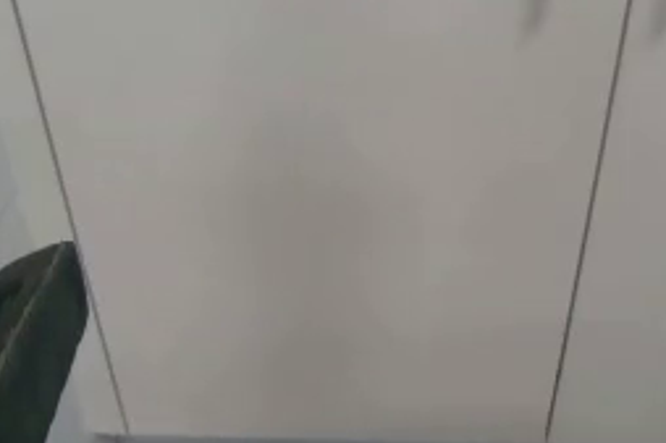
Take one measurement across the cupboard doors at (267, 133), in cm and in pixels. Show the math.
Real span ~ 40.7 cm
Endpoints: (56, 133), (601, 133)
Span in the image = 601 - 56 = 545 px
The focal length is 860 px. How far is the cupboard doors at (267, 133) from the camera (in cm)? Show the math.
Depth = focal length * real span / span in the image = 860 * 40.7 / 545 = 64.2 cm
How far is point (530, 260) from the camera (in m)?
0.713
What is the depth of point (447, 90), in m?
0.613
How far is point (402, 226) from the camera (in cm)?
69.2
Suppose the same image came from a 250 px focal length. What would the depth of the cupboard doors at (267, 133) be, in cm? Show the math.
Depth = focal length * real span / span in the image = 250 * 40.7 / 545 = 18.7 cm
